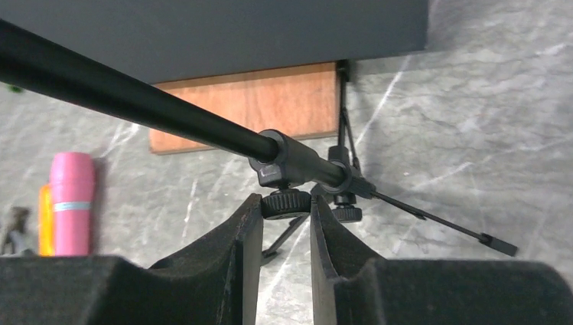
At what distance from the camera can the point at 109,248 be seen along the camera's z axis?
1.304ft

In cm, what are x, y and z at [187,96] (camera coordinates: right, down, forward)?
(-10.8, -7.1, 36.5)

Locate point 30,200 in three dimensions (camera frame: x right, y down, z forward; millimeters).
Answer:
(-367, 54, 487)

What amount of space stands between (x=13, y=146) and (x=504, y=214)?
661 millimetres

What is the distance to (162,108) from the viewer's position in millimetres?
87

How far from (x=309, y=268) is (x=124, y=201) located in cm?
24.5

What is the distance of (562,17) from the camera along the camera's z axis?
22.9 centimetres

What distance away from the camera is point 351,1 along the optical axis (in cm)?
22.7

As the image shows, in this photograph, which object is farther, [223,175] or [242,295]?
[223,175]

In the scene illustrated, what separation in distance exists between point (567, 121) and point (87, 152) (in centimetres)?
51.0

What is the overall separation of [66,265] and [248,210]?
0.086 meters

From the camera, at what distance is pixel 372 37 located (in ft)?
0.800

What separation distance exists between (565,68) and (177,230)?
36.6 centimetres

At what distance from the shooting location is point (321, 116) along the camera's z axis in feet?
0.943

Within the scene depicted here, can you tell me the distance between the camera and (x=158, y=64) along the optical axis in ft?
1.110

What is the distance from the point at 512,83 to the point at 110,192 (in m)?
0.432

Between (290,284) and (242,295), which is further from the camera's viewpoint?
(290,284)

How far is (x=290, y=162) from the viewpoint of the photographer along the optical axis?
0.458 feet

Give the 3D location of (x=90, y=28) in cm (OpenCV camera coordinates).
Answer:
(-18.9, -12.9, 32.5)

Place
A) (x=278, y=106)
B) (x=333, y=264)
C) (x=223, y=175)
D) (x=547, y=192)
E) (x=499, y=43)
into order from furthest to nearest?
1. (x=223, y=175)
2. (x=278, y=106)
3. (x=499, y=43)
4. (x=547, y=192)
5. (x=333, y=264)

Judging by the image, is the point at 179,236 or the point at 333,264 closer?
the point at 333,264

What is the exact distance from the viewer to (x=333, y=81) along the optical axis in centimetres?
28.8

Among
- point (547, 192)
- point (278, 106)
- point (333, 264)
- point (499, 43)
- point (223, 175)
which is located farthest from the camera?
point (223, 175)
